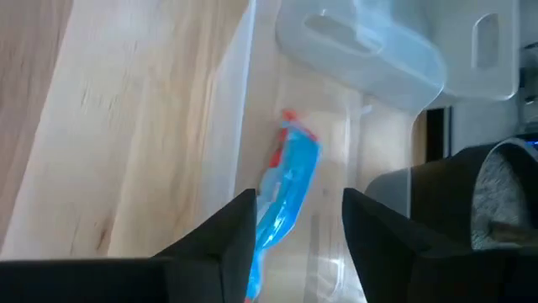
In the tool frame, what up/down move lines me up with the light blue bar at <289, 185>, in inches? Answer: 1.1 inches down.
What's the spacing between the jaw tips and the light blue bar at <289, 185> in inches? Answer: Roughly 2.7 inches.
